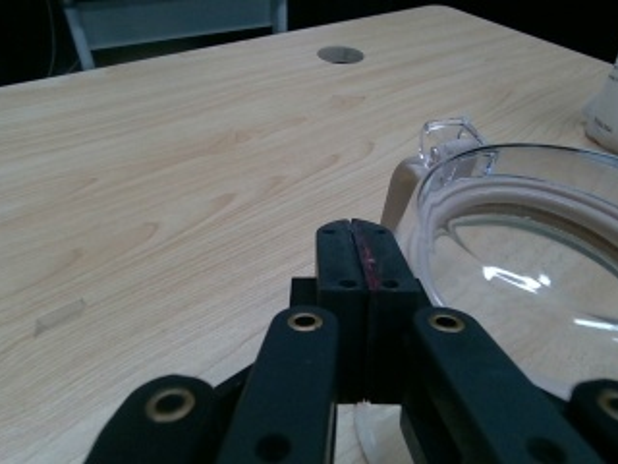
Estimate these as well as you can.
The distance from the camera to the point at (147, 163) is 287 millimeters.
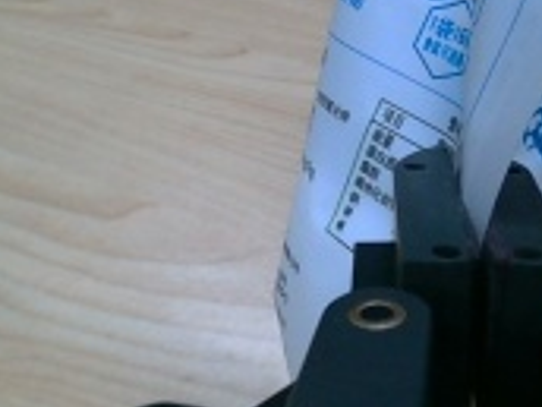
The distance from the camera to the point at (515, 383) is 78 millimeters.
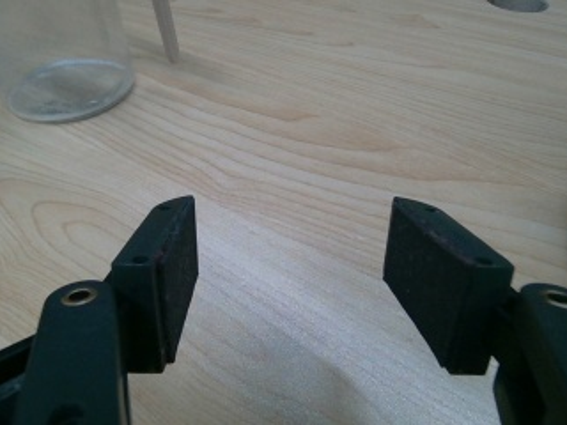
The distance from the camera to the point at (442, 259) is 80 millimeters.
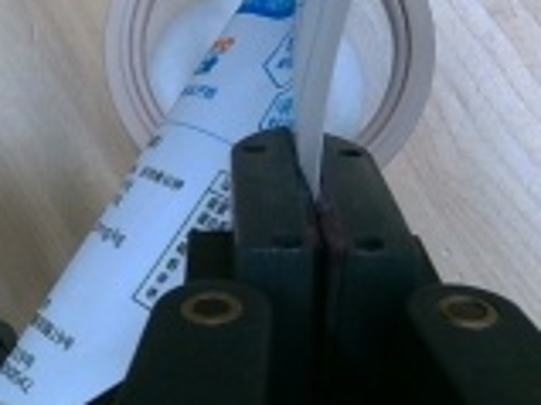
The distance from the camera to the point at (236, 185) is 95 millimeters.
